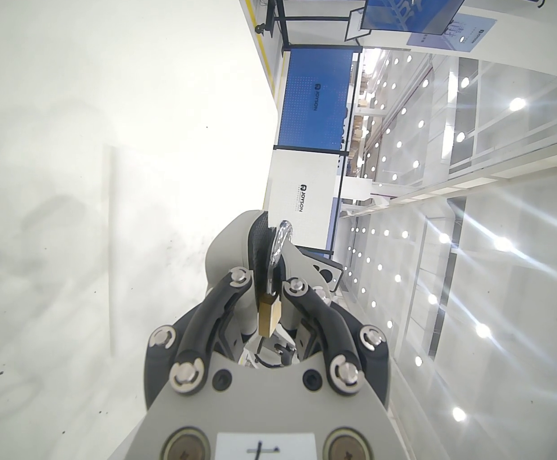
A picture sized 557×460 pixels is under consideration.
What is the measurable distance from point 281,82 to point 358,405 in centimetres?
353.4

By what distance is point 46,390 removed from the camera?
132 mm

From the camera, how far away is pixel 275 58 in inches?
104.24

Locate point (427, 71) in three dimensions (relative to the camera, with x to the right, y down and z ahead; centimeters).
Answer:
(344.6, -364.8, 478.4)

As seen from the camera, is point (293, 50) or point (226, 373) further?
point (293, 50)

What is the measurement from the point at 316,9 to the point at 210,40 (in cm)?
297.8

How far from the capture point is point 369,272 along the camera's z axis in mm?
6692

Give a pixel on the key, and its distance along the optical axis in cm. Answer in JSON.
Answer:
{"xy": [278, 248], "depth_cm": 11.5}

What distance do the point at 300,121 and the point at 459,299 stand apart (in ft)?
14.325

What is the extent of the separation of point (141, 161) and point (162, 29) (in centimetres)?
11.7

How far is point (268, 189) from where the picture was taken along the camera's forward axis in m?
3.165

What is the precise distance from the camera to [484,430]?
304.5 cm

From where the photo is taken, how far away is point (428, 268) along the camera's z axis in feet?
15.934

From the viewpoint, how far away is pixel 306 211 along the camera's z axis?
3089 mm

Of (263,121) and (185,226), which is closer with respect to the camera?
(185,226)

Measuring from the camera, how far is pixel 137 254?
20.3cm

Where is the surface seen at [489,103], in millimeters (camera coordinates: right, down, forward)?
(3705, -2218, 3544)

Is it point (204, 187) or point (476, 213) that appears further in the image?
point (476, 213)
